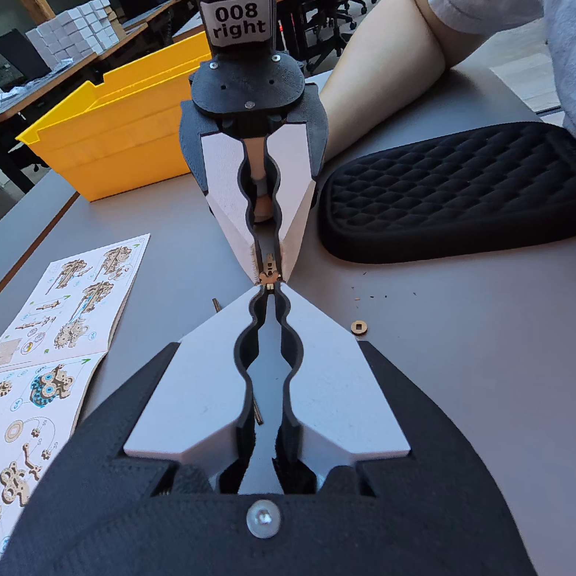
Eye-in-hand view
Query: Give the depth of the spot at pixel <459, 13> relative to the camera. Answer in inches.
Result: The depth is 11.0 inches.
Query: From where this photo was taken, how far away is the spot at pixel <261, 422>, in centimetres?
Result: Approximately 16.2 centimetres.
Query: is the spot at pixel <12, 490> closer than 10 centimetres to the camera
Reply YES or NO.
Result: NO
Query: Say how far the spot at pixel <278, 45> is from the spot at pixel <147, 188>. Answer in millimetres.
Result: 2422 millimetres
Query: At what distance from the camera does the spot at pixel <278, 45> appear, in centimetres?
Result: 226.5 centimetres or so.
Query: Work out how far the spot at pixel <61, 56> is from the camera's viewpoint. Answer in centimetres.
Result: Estimated at 242.9 centimetres.
